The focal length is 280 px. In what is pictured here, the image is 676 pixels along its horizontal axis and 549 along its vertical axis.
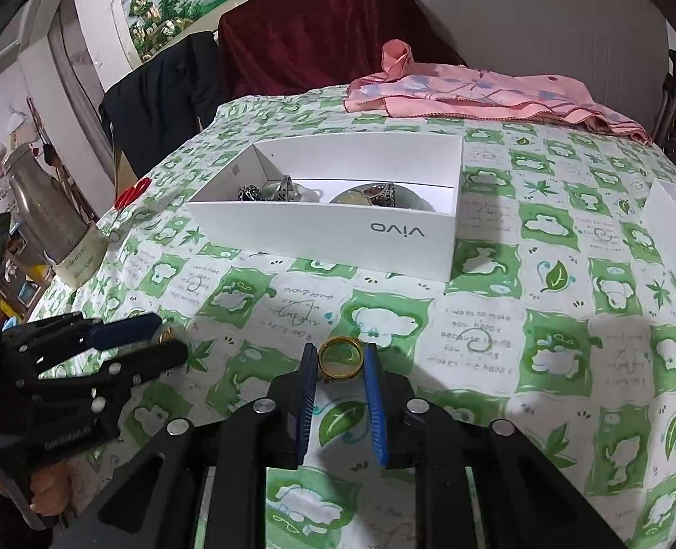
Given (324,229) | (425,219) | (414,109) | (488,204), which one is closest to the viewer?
(425,219)

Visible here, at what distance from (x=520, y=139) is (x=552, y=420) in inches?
11.04

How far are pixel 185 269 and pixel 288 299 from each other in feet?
0.346

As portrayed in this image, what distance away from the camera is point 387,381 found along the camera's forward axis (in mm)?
93

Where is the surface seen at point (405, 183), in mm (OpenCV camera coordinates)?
(53, -73, 211)

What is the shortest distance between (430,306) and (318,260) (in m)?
0.076

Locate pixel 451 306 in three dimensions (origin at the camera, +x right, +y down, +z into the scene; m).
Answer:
(0.057, 0.016, 0.133)

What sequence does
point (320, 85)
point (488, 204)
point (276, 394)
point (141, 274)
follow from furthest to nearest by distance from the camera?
point (320, 85) → point (141, 274) → point (488, 204) → point (276, 394)

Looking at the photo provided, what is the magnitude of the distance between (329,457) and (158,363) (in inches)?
4.05

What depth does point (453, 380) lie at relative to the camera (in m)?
0.108

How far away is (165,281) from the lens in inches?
7.87

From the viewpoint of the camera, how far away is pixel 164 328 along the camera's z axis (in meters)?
0.167

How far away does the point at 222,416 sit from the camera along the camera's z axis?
0.388 ft

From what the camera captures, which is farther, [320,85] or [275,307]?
[320,85]

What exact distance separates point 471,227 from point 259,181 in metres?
0.192

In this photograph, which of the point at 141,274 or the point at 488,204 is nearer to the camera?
the point at 488,204

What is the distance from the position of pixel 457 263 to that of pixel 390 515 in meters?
0.132

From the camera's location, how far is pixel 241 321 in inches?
6.17

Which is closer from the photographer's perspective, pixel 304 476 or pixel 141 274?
pixel 304 476

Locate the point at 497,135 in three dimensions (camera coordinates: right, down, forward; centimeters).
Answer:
(17.4, -15.4, 24.5)

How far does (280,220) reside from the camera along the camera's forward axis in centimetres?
15.9

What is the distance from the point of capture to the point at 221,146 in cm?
40.7

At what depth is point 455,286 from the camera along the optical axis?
0.460 ft
